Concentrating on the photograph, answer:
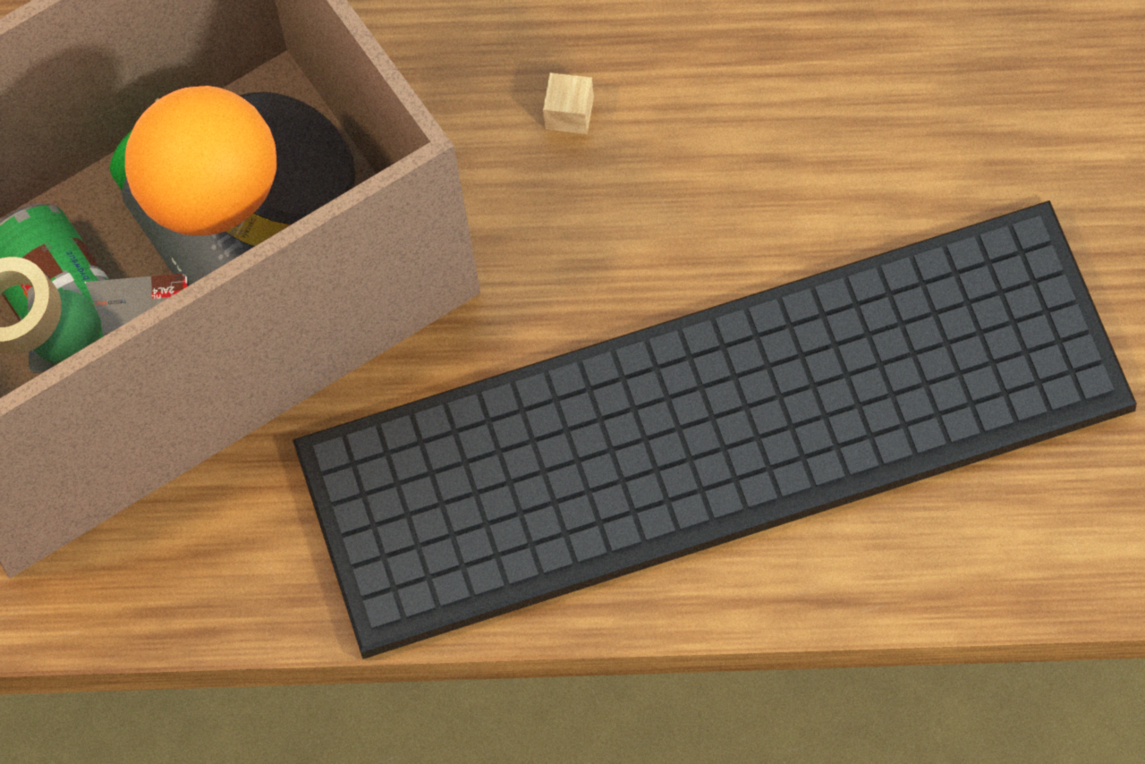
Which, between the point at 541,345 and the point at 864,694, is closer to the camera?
the point at 541,345

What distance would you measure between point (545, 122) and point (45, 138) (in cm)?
27.7

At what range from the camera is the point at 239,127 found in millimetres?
1990

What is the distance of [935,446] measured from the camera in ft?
6.786

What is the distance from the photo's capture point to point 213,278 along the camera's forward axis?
6.443 feet

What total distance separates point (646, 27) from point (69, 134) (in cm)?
33.1

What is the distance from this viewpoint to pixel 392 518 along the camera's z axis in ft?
6.795

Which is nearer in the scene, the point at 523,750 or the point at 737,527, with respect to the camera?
the point at 737,527

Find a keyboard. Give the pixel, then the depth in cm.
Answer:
(709, 428), 208.1 cm

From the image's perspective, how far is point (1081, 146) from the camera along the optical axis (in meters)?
2.159

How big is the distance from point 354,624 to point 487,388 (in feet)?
0.498

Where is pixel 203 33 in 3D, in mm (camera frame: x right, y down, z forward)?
(-203, -192, 2146)

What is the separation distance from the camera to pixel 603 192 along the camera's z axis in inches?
85.19

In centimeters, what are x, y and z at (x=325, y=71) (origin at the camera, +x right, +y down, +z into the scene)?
(-13.6, -17.1, 214.2)

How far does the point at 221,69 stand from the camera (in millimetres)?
2186

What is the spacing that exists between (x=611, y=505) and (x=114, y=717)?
80.7cm

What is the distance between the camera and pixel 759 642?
6.710 ft
